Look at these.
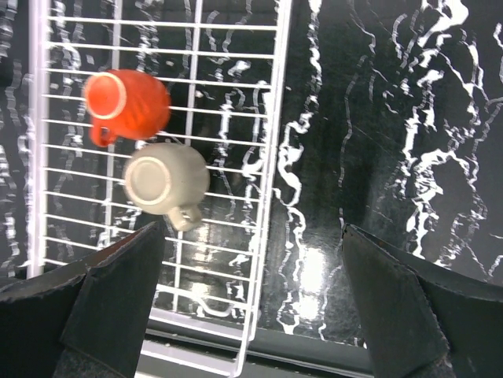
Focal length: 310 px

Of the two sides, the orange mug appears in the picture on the left.
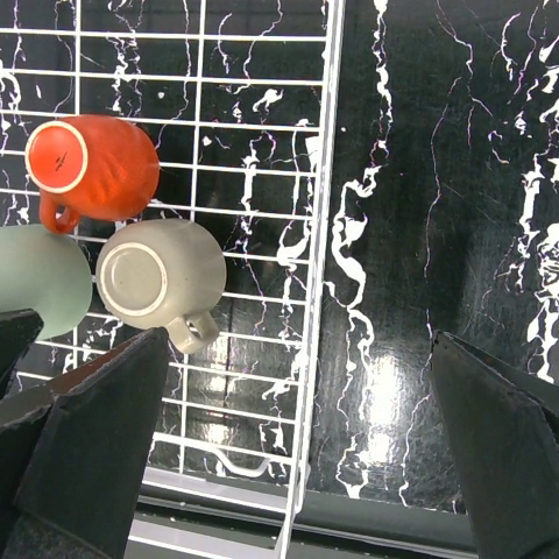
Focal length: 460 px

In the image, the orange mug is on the left.
